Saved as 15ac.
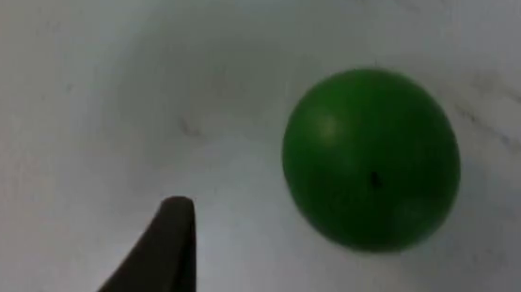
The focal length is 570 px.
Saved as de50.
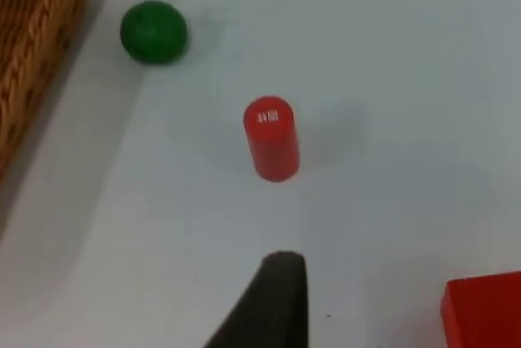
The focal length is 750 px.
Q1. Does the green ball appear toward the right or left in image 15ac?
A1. Right

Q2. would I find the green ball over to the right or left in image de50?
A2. Left

